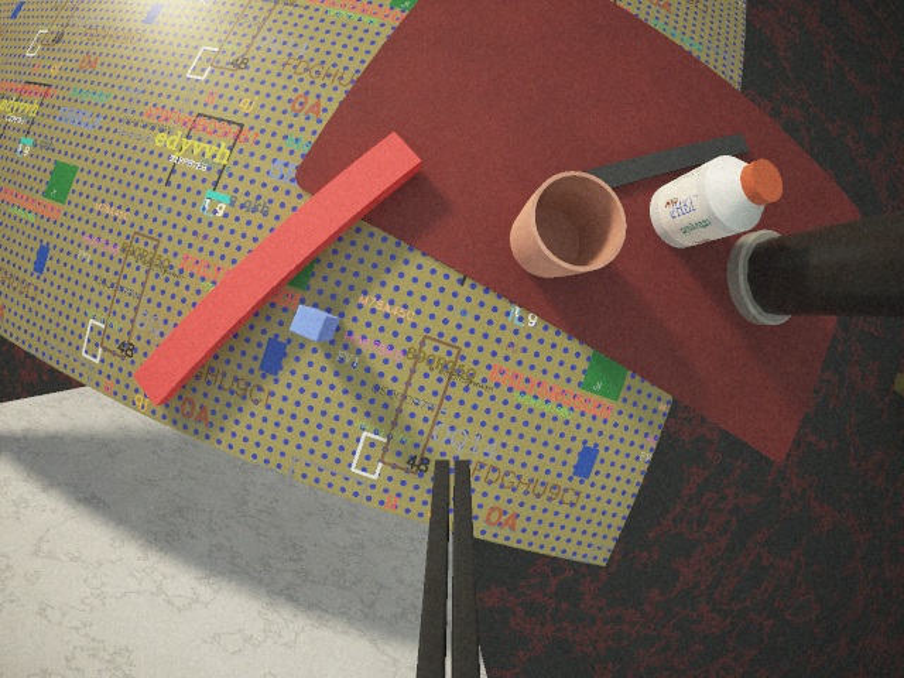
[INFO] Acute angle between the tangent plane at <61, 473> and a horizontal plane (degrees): 90
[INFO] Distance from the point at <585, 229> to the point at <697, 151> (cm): 15.3
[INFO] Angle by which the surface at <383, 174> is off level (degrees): 0
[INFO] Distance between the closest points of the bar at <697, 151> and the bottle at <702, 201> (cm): 1.0
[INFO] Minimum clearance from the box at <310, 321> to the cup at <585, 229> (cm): 13.8
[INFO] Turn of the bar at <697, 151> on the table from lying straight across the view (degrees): 20
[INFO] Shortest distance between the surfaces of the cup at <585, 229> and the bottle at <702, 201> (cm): 6.7
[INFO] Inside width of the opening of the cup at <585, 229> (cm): 6.0
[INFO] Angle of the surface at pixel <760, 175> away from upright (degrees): 89
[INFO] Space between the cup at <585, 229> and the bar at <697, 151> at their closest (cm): 2.9
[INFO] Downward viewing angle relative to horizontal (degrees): 84
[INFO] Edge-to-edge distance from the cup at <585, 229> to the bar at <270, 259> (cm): 8.2
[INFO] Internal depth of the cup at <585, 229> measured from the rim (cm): 7.1
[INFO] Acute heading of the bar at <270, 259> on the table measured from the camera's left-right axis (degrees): 41
